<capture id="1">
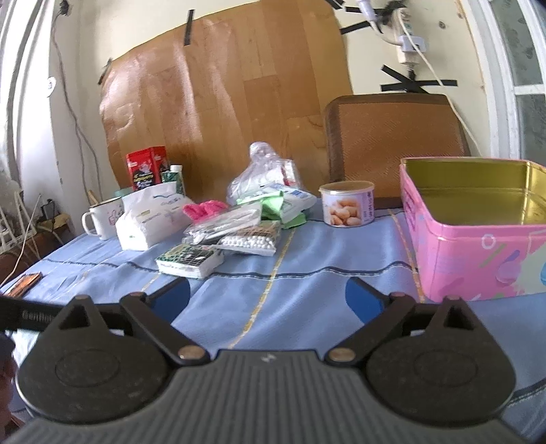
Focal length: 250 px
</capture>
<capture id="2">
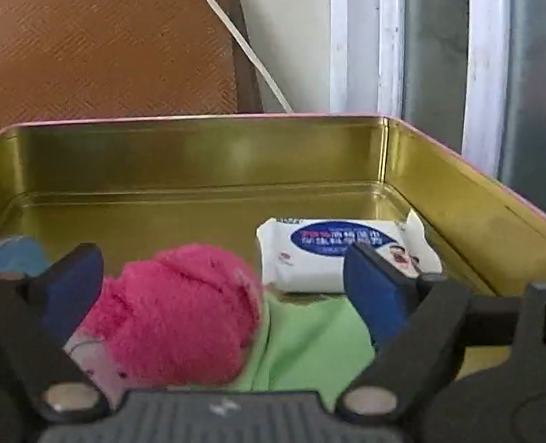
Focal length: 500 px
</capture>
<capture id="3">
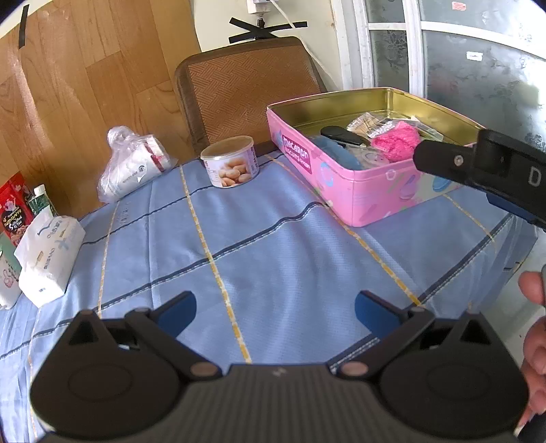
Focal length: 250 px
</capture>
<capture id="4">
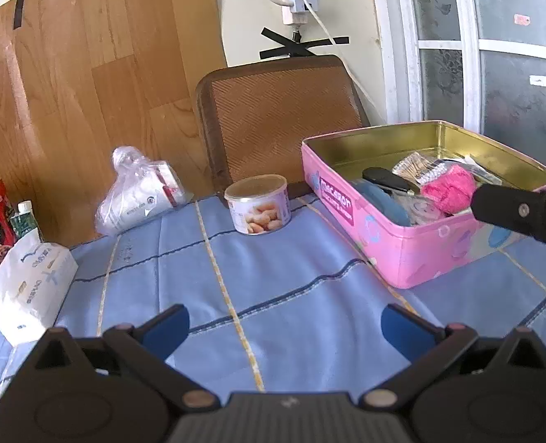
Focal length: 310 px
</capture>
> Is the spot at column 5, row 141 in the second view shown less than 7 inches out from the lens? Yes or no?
no
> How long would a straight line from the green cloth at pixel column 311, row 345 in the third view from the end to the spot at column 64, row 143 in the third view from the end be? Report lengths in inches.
10.2 inches
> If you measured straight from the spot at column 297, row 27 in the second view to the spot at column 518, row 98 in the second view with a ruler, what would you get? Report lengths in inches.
12.3 inches
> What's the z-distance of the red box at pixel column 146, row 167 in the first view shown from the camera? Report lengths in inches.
22.7 inches
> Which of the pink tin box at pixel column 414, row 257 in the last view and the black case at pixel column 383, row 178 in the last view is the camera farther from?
the black case
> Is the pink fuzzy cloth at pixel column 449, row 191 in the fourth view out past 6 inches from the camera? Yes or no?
yes
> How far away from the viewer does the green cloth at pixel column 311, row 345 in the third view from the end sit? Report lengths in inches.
7.6 inches
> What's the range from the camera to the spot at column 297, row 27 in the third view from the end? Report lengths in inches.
23.1 inches
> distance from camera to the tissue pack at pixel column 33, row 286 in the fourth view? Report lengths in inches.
11.7 inches
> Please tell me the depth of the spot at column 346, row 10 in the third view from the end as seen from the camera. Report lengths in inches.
22.2 inches
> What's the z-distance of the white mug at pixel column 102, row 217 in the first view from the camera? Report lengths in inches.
19.4 inches
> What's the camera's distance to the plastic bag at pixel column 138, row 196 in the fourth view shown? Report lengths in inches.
19.5 inches
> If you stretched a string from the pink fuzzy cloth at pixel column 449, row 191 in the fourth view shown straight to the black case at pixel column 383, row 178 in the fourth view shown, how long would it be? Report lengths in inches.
4.9 inches
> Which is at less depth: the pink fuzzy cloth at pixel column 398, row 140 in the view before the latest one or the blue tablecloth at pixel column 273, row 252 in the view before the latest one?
the blue tablecloth
